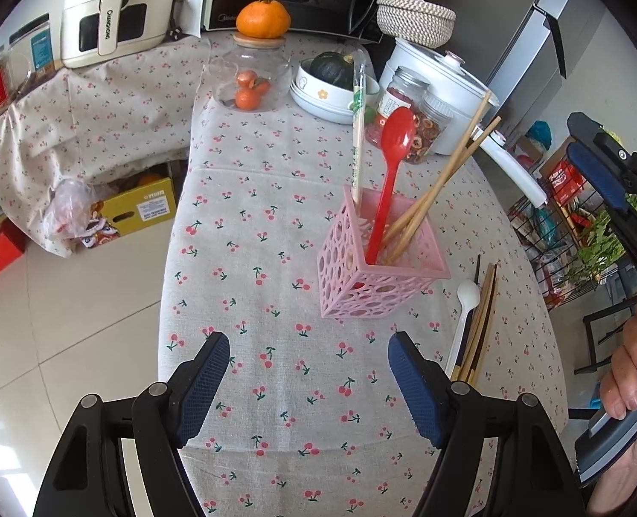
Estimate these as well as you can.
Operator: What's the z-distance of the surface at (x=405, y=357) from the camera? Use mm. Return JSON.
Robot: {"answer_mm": 92}
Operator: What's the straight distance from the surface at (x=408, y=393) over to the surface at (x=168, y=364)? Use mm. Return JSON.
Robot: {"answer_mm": 190}
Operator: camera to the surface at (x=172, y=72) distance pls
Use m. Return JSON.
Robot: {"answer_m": 0.360}
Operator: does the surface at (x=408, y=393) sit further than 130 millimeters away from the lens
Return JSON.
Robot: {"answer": false}
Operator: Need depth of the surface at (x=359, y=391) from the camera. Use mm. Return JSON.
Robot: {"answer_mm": 215}
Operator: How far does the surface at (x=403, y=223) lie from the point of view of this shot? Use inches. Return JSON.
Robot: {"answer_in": 8.3}
